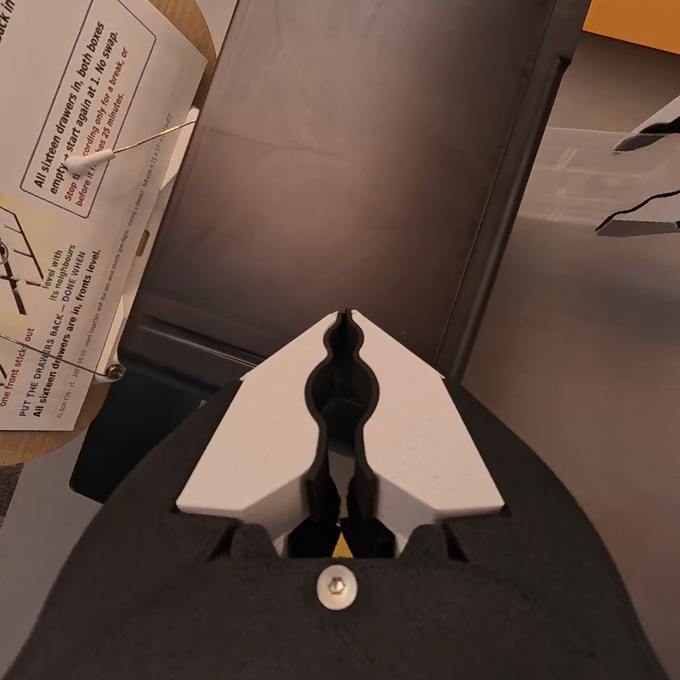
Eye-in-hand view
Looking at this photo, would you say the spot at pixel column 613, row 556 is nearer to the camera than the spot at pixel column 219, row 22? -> Yes
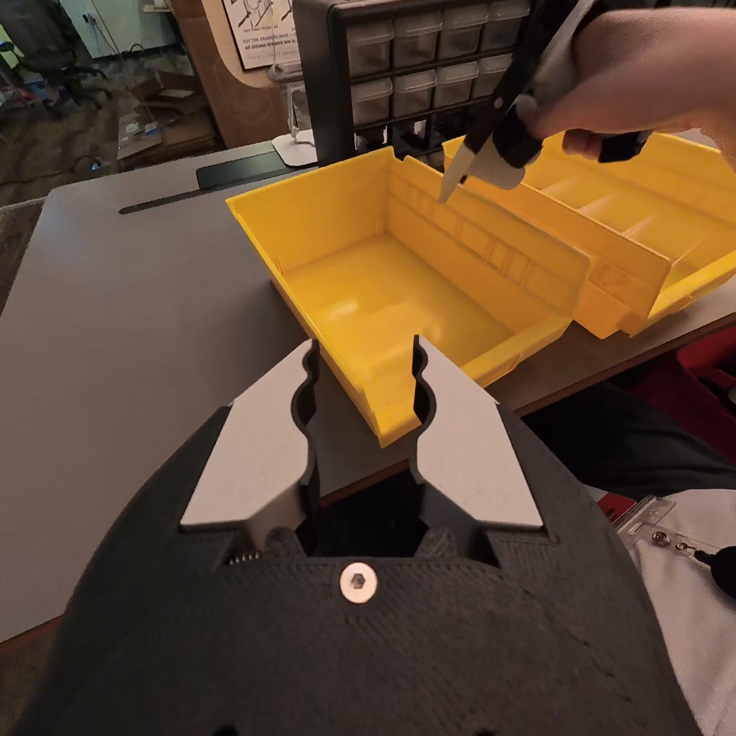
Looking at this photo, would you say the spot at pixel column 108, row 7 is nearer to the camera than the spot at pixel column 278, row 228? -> No
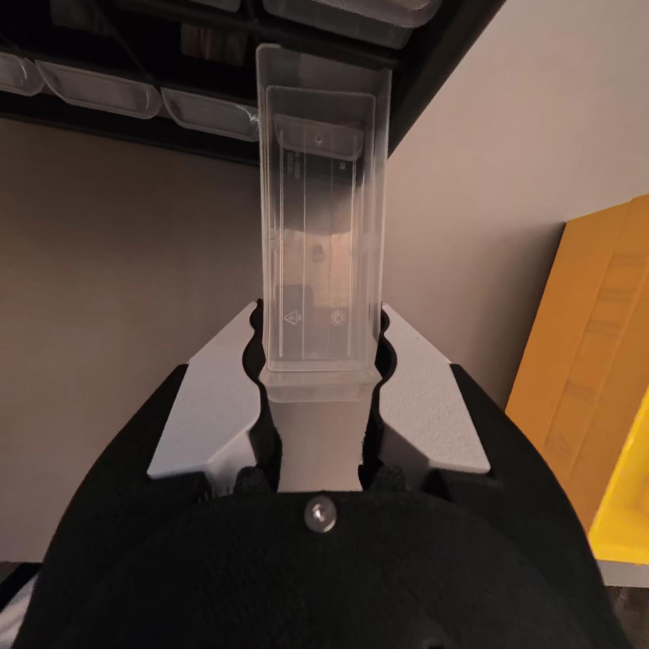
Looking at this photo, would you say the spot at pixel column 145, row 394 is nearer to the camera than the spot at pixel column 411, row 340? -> No
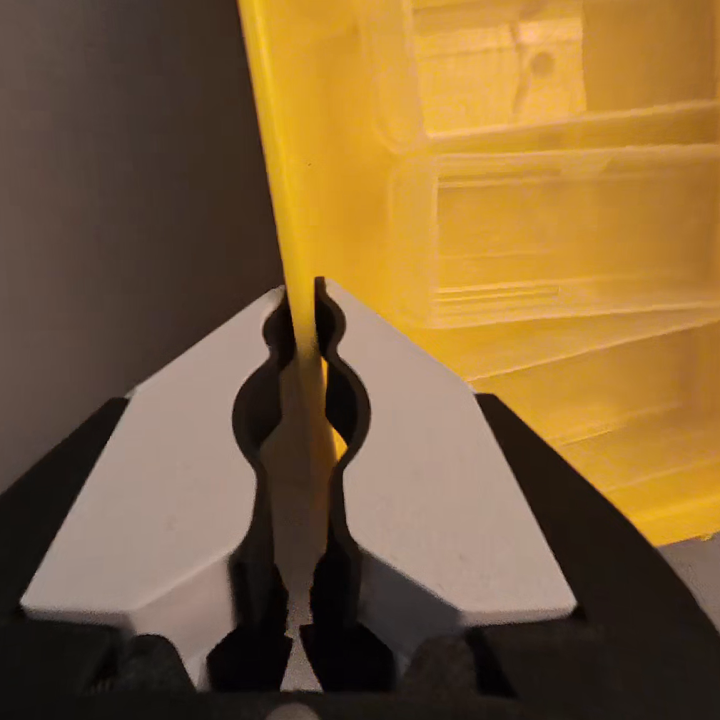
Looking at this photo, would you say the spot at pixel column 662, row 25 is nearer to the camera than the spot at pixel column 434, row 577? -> No
